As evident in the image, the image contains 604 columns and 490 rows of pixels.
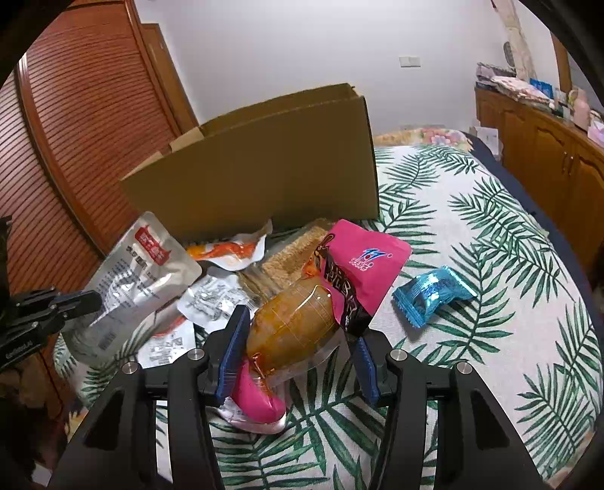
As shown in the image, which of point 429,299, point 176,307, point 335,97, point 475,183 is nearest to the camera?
point 429,299

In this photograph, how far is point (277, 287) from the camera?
0.174m

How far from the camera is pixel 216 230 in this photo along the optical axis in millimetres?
274

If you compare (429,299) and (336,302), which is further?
(429,299)

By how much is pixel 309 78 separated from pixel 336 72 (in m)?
0.229

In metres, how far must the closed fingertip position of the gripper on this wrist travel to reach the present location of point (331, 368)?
0.045

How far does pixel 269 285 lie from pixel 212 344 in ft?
0.315

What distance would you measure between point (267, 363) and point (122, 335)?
173 mm

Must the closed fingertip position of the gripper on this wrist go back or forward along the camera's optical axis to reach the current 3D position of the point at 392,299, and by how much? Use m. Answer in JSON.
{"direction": "forward", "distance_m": 0.028}

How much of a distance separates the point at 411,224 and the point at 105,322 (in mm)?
302

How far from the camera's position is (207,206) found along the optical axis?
0.246 metres

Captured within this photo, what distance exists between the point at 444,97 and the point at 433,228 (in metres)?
2.047

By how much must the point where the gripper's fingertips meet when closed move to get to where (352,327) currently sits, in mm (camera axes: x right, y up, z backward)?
(22, 4, 39)

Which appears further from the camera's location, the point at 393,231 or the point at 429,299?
the point at 393,231

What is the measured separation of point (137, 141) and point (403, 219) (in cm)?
108.8

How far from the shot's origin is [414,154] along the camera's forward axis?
31.4cm

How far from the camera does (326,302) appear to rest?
10.2 cm

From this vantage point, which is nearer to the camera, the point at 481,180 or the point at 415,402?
the point at 415,402

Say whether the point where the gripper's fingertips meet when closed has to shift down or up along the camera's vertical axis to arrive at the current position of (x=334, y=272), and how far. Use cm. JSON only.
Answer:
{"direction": "up", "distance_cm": 2.6}

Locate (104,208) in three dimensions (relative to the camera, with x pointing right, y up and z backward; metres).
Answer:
(-0.720, 0.157, -0.643)

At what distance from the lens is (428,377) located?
0.211 ft

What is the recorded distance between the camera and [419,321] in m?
0.124

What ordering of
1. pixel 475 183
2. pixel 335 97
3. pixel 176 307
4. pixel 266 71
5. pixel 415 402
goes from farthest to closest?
1. pixel 266 71
2. pixel 335 97
3. pixel 475 183
4. pixel 176 307
5. pixel 415 402

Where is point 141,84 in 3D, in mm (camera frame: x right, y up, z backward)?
(-751, 806, -726)

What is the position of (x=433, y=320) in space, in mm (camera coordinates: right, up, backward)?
(94, -49, -135)

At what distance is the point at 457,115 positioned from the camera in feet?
4.621

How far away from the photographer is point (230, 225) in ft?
0.865
